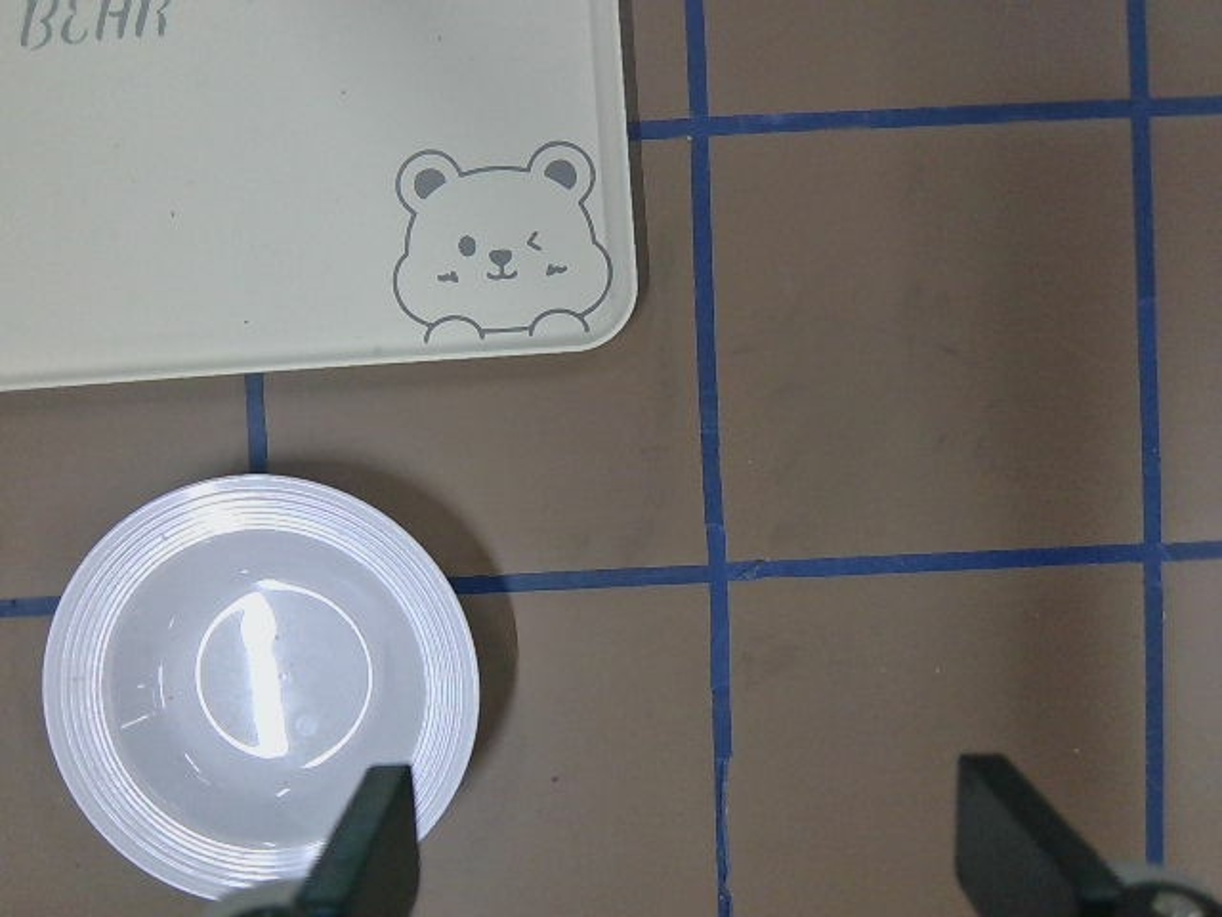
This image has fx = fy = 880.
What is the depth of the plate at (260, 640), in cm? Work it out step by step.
Actual size ≈ 22.2 cm
Edges: (52, 744), (461, 610)
Size in pixels = √((461 − 52)² + (744 − 610)²) = 430 px
Depth = focal length × actual size / size in pixels = 880 × 22.2 / 430 = 45.4 cm
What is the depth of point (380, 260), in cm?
47.1
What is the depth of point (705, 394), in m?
0.476
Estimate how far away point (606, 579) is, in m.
0.480
